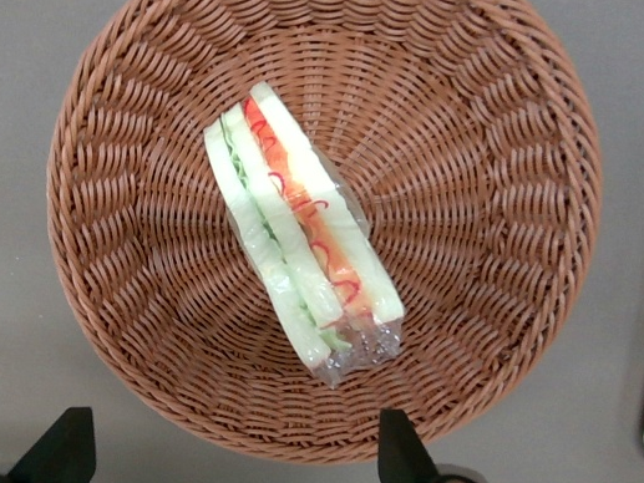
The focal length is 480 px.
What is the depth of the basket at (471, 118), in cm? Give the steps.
Real span ≈ 28.6 cm
Edge pixels: (49, 210), (599, 210)
Span in the image = 599 − 49 = 550 px
Distance from the camera = focal length × real span / span in the image = 480 × 28.6 / 550 = 25.0 cm
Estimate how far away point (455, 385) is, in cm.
28.9
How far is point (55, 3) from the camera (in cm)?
28.4
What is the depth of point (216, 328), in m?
0.322
